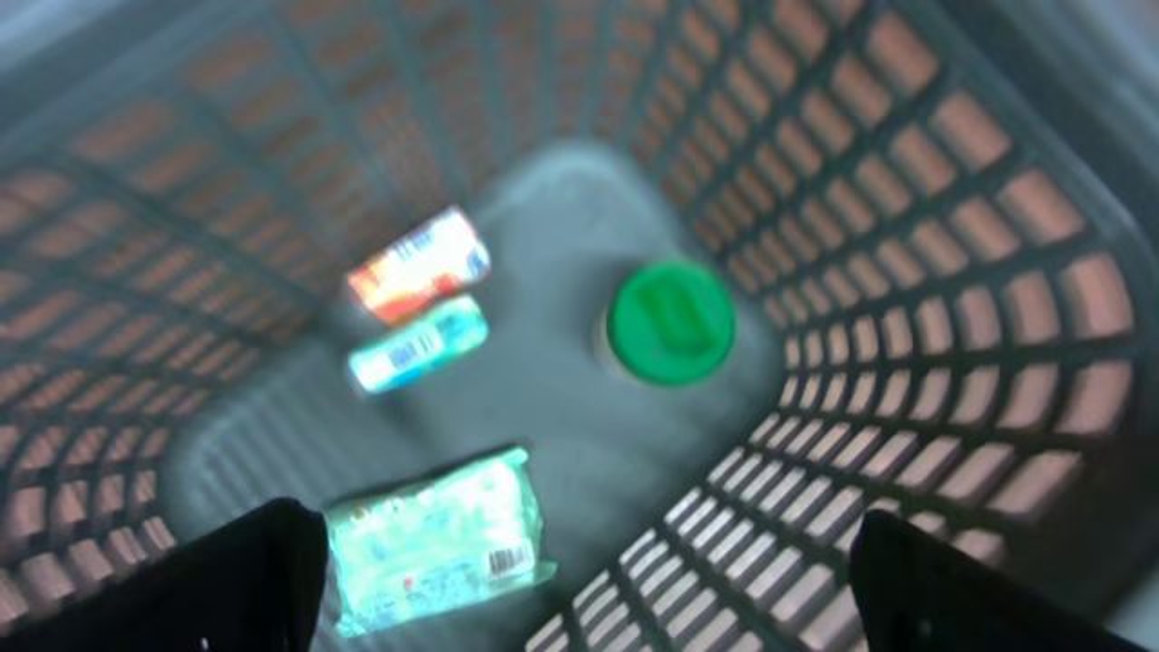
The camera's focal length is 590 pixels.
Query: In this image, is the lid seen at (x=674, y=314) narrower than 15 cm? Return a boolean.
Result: true
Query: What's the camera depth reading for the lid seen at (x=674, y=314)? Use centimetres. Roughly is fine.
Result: 31
